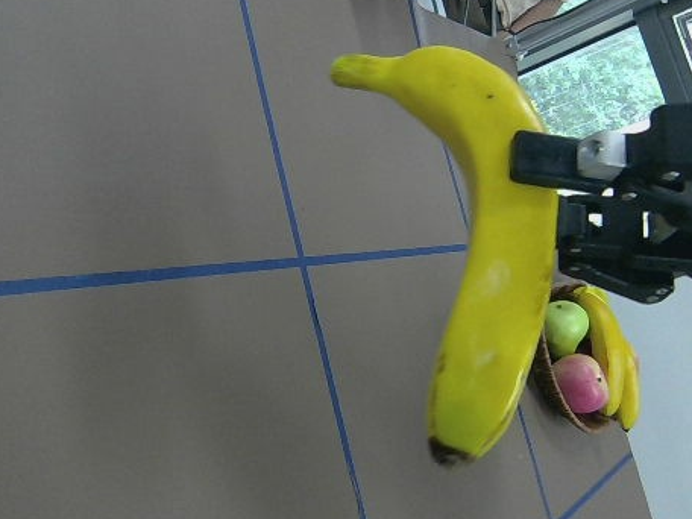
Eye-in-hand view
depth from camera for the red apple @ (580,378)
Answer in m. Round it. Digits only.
1.00
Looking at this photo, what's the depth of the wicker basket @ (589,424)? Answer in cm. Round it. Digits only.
104
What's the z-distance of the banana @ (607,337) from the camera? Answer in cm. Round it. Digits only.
105
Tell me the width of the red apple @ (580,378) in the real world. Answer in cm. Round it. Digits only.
6
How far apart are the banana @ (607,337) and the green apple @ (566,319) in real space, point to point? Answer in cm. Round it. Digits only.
7
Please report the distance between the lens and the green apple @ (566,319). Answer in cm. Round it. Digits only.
104
